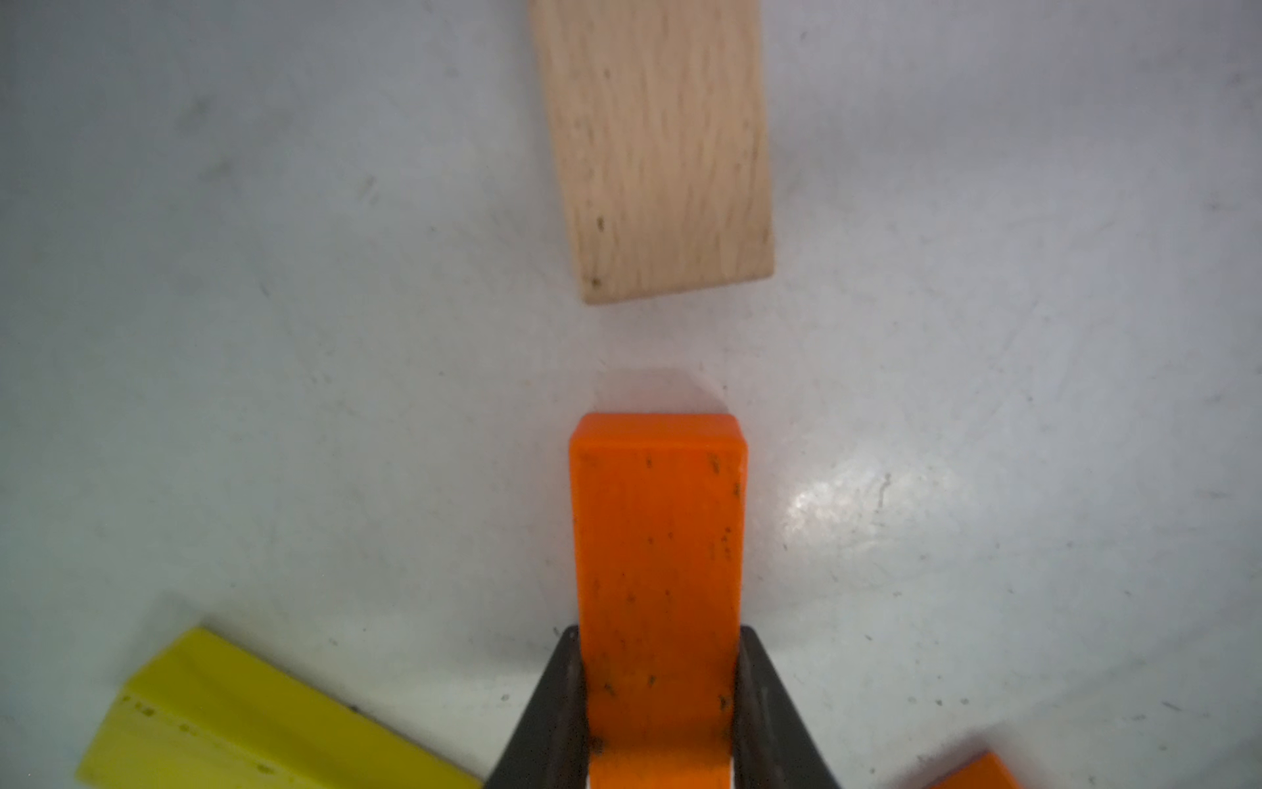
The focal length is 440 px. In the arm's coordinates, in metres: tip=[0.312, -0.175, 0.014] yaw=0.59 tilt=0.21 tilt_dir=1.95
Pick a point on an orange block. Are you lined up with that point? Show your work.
Orange block: pixel (658, 547)
Going straight down, the gripper lands at: (652, 646)
Offset right in the picture: about 0.000 m
Offset up in the picture: about 0.031 m
Picture right, in the arm's axes = (cos(yaw), sin(yaw)) = (cos(0.59), sin(0.59)) = (0.831, 0.556)
Picture up, in the arm's axes = (-sin(yaw), cos(yaw)) = (-0.556, 0.831)
Move = offset right * picture right + offset up * picture up = 0.000 * (0.831, 0.556) + 0.031 * (-0.556, 0.831) = (-0.017, 0.026) m
Target = tip + move = (0.312, -0.175) + (-0.017, 0.026) = (0.295, -0.149) m
Length of the move = sqrt((-0.017)^2 + 0.026^2) = 0.031 m
Lined up (within 0.02 m)? 0.031 >= 0.02, so no
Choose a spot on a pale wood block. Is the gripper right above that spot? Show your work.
Pale wood block: pixel (658, 149)
Going straight down, the gripper lands at: (652, 646)
Offset right in the picture: about 0.001 m
Offset up in the picture: about 0.087 m
Picture right, in the arm's axes = (cos(yaw), sin(yaw)) = (cos(0.59), sin(0.59)) = (0.831, 0.556)
Picture up, in the arm's axes = (-sin(yaw), cos(yaw)) = (-0.556, 0.831)
Move = offset right * picture right + offset up * picture up = 0.001 * (0.831, 0.556) + 0.087 * (-0.556, 0.831) = (-0.048, 0.073) m
Target = tip + move = (0.312, -0.175) + (-0.048, 0.073) = (0.264, -0.102) m
Length of the move = sqrt((-0.048)^2 + 0.073^2) = 0.087 m
Lined up (within 0.02 m)? 0.087 >= 0.02, so no
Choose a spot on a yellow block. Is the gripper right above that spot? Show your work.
Yellow block: pixel (238, 724)
Going straight down, the gripper lands at: (652, 646)
Offset right in the picture: about -0.082 m
Offset up in the picture: about -0.008 m
Picture right, in the arm's axes = (cos(yaw), sin(yaw)) = (cos(0.59), sin(0.59)) = (0.831, 0.556)
Picture up, in the arm's axes = (-sin(yaw), cos(yaw)) = (-0.556, 0.831)
Move = offset right * picture right + offset up * picture up = -0.082 * (0.831, 0.556) + (-0.008) * (-0.556, 0.831) = (-0.064, -0.052) m
Target = tip + move = (0.312, -0.175) + (-0.064, -0.052) = (0.248, -0.227) m
Length of the move = sqrt((-0.064)^2 + (-0.052)^2) = 0.082 m
Lined up (within 0.02 m)? 0.082 >= 0.02, so no
